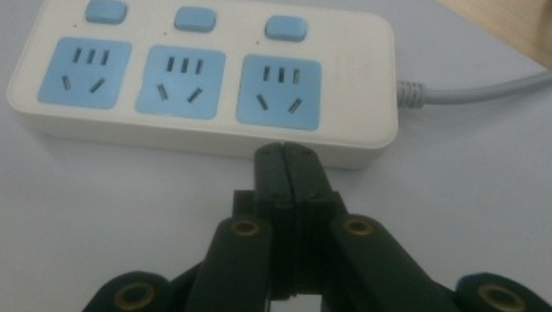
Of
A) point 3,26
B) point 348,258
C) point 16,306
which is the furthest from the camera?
point 3,26

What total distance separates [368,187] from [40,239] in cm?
15.4

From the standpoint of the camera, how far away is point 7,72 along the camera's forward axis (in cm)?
17.4

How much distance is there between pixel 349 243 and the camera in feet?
0.23

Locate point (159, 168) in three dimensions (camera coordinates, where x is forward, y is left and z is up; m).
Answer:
(0.164, 0.057, -0.006)

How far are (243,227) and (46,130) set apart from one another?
0.13 meters

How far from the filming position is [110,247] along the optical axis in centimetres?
15.0

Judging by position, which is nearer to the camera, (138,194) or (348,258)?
(348,258)

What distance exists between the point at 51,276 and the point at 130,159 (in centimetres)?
6.1

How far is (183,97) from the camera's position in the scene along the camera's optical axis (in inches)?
5.65

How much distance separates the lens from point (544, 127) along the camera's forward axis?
19.0cm

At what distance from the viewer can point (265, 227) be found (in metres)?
0.07

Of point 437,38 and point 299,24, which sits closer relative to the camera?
point 299,24

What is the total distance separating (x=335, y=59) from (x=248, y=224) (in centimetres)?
10.6

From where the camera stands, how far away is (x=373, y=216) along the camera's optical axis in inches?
6.53

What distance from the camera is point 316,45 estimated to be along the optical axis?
158mm

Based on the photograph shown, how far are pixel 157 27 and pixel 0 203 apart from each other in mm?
110

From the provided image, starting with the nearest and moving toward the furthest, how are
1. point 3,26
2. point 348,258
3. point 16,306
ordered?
point 348,258 < point 16,306 < point 3,26

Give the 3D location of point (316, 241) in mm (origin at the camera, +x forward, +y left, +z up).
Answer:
(82, -9, -20)

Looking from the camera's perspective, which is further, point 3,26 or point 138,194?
point 3,26

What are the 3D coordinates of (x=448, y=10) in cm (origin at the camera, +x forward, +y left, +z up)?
(21.2, -10.3, 8.8)

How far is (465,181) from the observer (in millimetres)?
176

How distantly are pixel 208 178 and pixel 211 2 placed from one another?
84mm
